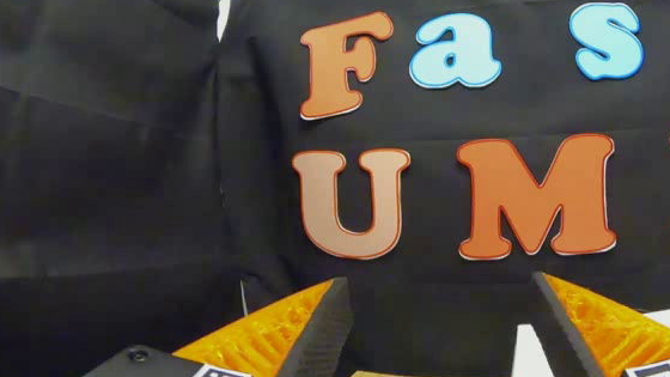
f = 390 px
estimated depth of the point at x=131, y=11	809 millimetres
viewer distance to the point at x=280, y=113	1072 millimetres
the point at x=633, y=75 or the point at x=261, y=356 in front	the point at x=261, y=356
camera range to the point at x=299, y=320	132 millimetres
